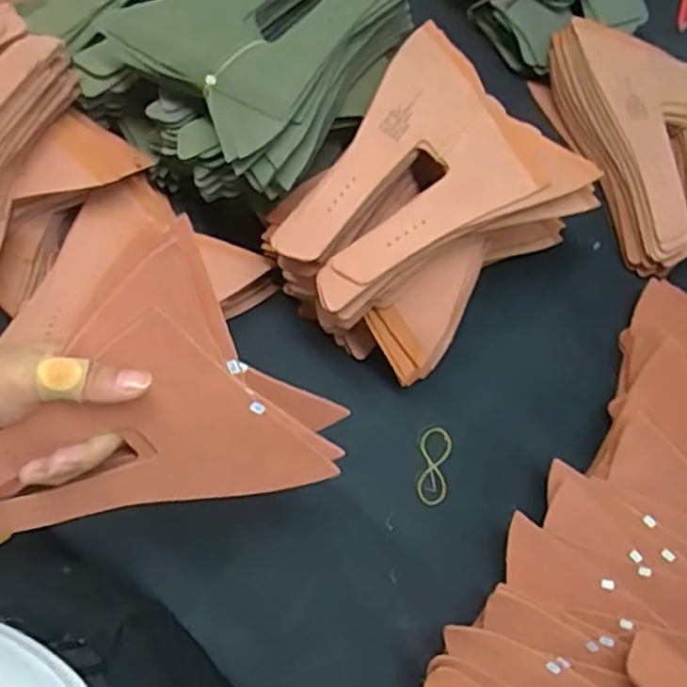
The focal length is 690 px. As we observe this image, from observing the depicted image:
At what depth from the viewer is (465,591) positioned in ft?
1.692

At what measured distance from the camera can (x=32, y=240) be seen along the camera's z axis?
0.569 metres

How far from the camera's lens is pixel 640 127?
585 millimetres

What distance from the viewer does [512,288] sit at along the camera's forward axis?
0.603 m

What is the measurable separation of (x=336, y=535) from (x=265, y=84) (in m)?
0.338

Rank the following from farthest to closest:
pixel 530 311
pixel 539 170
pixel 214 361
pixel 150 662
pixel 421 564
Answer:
pixel 530 311 → pixel 421 564 → pixel 539 170 → pixel 150 662 → pixel 214 361

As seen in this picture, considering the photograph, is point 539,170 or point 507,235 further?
point 507,235

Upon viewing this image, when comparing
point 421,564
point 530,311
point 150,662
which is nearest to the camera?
point 150,662

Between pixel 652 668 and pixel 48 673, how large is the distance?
13.66 inches

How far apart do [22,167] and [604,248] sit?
48.0 cm

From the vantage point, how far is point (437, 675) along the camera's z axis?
44.0 centimetres

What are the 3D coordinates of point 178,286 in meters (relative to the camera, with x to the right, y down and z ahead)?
(-0.084, -0.029, 0.349)

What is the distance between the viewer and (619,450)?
0.498 metres

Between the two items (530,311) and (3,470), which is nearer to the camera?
(3,470)

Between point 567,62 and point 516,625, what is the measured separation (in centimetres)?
47.2

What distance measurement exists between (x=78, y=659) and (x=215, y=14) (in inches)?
16.64

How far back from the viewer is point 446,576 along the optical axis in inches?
20.55

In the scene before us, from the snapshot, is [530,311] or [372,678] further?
[530,311]

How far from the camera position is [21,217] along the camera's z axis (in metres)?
0.562

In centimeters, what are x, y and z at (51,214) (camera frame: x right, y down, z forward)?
(-24.3, -10.8, 57.2)

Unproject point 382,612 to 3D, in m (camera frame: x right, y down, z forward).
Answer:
(0.029, 0.203, 0.518)

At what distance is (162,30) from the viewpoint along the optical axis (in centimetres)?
49.5

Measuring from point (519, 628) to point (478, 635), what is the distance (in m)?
0.027
